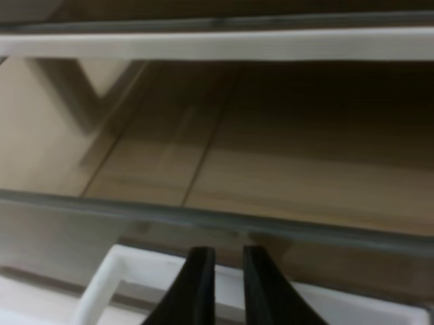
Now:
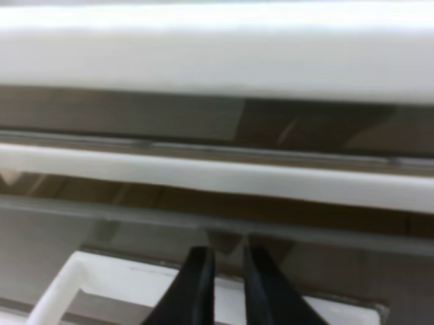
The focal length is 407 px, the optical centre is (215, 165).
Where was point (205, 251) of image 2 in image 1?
on the gripper
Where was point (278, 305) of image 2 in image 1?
on the gripper
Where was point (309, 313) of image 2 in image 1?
on the gripper
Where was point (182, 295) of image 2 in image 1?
on the gripper
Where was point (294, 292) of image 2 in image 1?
on the gripper
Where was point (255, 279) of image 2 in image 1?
on the gripper
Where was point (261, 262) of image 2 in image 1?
on the gripper
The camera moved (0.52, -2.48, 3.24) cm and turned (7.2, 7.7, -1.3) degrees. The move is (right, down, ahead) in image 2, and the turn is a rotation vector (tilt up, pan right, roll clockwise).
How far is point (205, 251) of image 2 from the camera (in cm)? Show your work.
Same point in image 1: it moves with the camera, so can't triangulate
Depth ≈ 11.1 cm
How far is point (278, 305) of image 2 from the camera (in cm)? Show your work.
Same point in image 1: it moves with the camera, so can't triangulate
Depth ≈ 8.4 cm
